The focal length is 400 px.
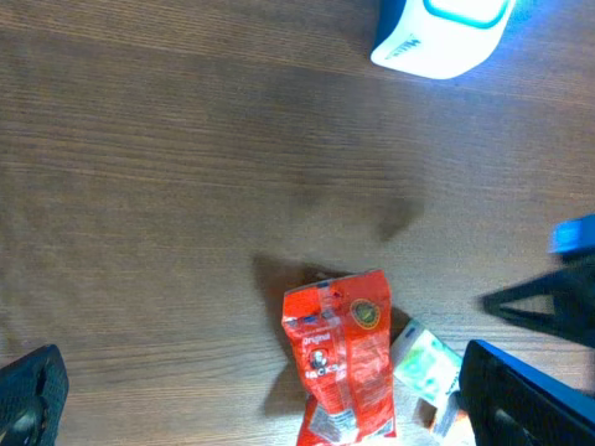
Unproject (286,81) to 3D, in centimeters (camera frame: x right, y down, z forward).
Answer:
(-1.0, -12.2, 34.6)

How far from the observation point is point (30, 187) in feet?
0.963

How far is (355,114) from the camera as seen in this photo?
368mm

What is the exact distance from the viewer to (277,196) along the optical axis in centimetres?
35.4

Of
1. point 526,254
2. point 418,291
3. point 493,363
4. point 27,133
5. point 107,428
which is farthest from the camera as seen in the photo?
point 526,254

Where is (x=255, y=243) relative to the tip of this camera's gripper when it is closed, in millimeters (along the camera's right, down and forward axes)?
(-29, -16, 258)

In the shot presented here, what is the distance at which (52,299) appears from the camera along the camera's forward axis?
0.306m

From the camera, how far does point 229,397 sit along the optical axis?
14.15 inches

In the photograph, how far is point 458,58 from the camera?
343 millimetres

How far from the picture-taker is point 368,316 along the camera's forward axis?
35.2 centimetres

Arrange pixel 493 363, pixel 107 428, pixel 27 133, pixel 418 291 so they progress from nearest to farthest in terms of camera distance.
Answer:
pixel 493 363 < pixel 27 133 < pixel 107 428 < pixel 418 291

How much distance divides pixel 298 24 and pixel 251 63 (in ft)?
0.178

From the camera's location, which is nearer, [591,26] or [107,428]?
[107,428]

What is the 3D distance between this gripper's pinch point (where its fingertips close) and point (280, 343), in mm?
285

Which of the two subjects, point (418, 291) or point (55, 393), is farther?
point (418, 291)

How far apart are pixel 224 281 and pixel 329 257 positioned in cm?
9.8

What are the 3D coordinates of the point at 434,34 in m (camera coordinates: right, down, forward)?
(0.105, -0.145, 0.316)

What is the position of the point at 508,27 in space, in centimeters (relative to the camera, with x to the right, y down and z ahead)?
(20.7, -19.2, 40.8)

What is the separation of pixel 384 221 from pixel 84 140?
10.64 inches

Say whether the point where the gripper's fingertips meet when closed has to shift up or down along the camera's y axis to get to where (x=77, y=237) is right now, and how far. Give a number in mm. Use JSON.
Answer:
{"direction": "up", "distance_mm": 23}

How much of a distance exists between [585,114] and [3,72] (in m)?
0.552

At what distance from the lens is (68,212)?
0.304 m

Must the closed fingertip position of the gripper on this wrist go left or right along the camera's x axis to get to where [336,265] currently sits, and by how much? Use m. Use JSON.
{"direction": "right", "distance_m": 0.044}

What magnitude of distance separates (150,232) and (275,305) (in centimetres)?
12.8

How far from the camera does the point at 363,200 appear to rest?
0.380 metres

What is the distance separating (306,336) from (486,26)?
28.2cm
